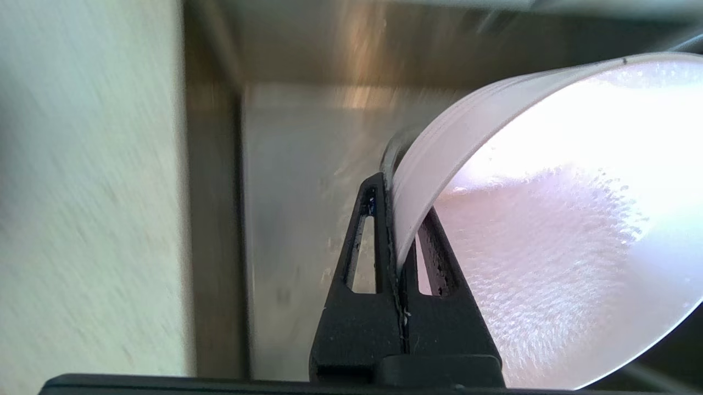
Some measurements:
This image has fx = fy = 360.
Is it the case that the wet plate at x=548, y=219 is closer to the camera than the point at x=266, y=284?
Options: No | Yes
Yes
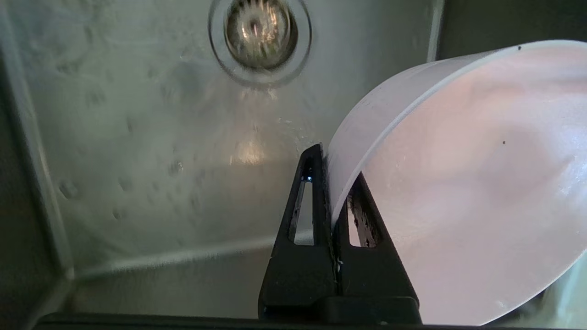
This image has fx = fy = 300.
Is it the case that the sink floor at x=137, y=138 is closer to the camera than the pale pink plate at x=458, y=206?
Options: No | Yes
No
